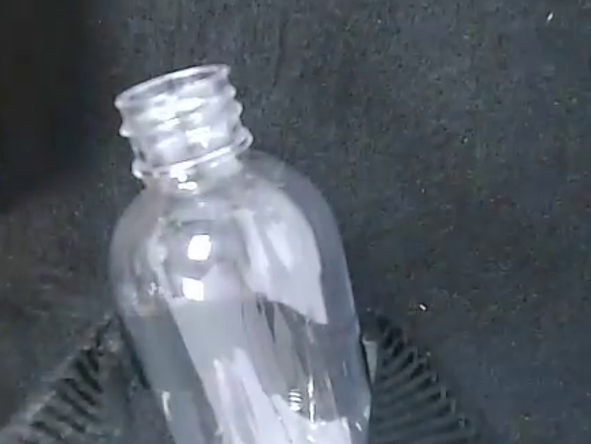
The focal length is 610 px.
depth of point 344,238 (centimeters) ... 15.5
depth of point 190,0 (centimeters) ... 14.9
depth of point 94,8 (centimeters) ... 14.7
